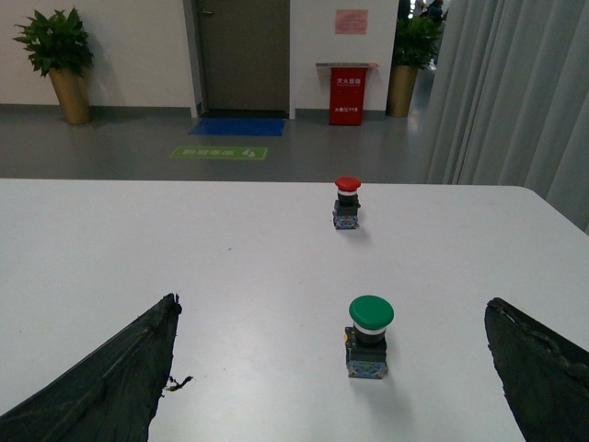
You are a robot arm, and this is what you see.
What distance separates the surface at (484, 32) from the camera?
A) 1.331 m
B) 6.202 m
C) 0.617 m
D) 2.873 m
A)
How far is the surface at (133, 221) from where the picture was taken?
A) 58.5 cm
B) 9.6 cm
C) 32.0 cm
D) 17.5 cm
A)
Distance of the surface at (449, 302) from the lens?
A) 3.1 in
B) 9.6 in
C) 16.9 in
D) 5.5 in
C)
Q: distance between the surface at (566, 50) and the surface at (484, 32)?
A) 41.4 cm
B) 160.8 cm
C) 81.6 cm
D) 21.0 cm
A)
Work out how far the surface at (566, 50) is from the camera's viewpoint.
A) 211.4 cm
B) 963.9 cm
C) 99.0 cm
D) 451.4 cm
C)
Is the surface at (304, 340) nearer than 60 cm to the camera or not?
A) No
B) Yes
B)
